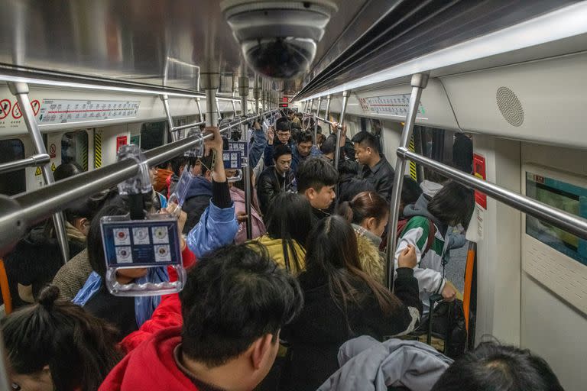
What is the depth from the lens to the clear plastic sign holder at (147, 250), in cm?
102.1
